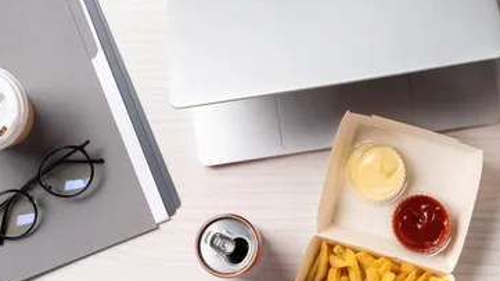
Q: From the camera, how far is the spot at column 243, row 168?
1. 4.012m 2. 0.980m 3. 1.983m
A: 2
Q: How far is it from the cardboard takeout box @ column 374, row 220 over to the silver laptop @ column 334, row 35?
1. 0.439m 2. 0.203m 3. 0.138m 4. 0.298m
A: 2
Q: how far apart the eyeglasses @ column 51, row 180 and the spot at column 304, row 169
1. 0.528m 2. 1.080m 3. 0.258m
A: 3
